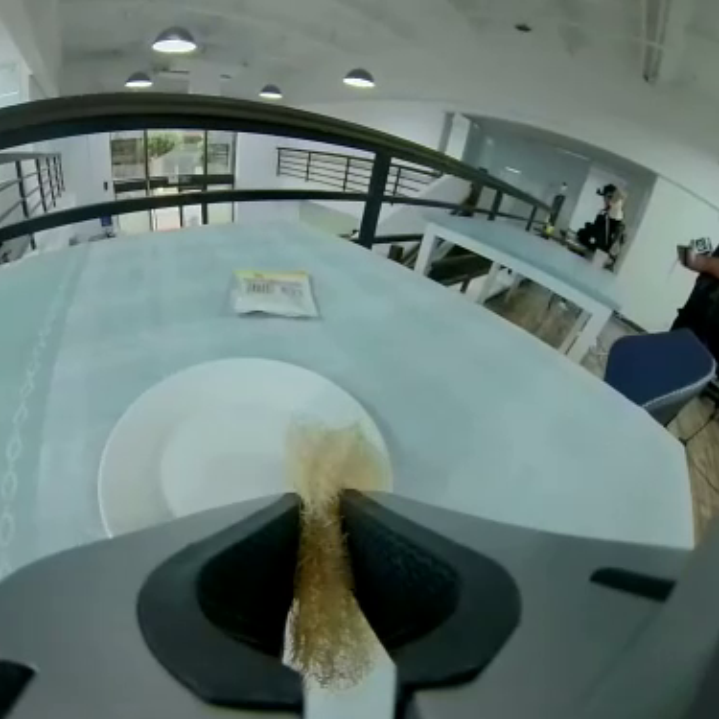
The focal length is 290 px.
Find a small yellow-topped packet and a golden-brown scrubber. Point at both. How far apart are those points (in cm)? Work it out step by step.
Small yellow-topped packet: at (277, 290), depth: about 31.1 cm
Golden-brown scrubber: at (330, 535), depth: about 9.5 cm
Difference in the image plane: about 14.8 cm
Depth difference = 31.1 - 9.5 = 21.6 cm
Total distance = sqrt(difference in the image plane^2 + depth difference^2) = sqrt(14.8^2 + 21.6^2) = 26.2 cm
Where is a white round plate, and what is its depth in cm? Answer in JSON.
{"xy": [215, 449], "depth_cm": 15.2}
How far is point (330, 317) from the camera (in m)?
0.285
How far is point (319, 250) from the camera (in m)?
0.458
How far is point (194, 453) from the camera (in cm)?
14.8
